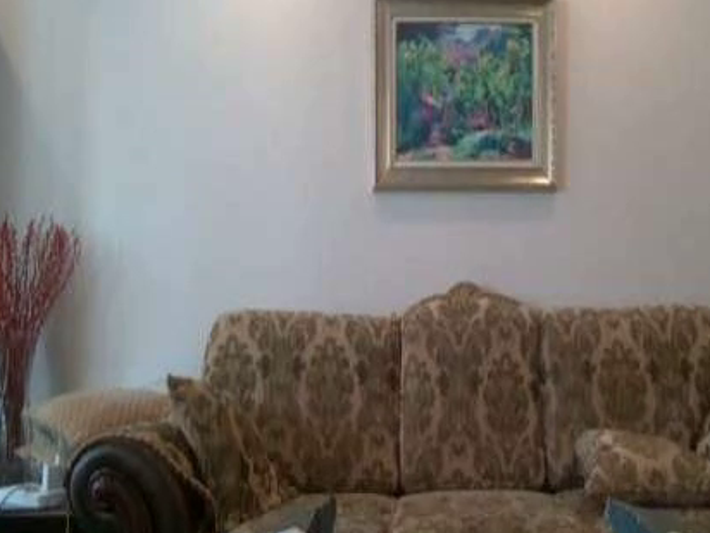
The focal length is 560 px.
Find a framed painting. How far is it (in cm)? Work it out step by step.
Location: (464, 61)
Edge pixels: (376, 92), (552, 92)
Apparent size = 552 - 376 = 176 px
True size ~ 77.3 cm
Distance = focal length * true size / apparent size = 560 * 77.3 / 176 = 246.0 cm
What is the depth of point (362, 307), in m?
2.438
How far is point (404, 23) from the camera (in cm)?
245.7
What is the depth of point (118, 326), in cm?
240.4
